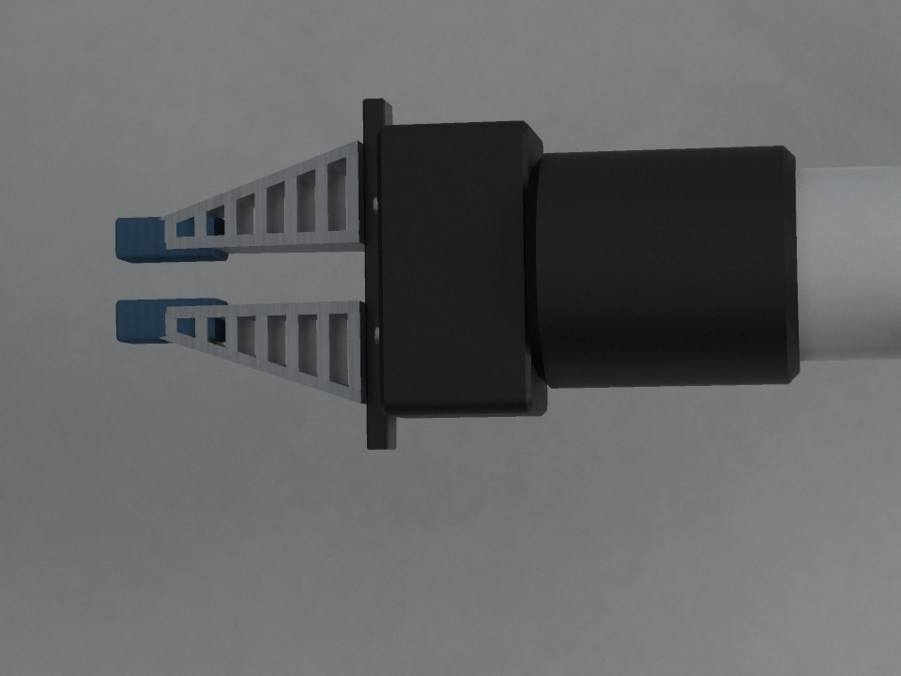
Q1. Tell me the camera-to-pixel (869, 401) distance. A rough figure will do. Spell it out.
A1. Thirty-four inches

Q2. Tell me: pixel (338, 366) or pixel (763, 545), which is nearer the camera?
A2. Pixel (338, 366)

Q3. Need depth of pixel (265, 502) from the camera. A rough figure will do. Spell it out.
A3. Thirty-three inches

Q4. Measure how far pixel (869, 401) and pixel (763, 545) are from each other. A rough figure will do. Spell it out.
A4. Three inches

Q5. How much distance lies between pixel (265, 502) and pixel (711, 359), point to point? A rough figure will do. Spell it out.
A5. Ten inches

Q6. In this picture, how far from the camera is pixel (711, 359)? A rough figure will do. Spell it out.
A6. Twenty-five inches

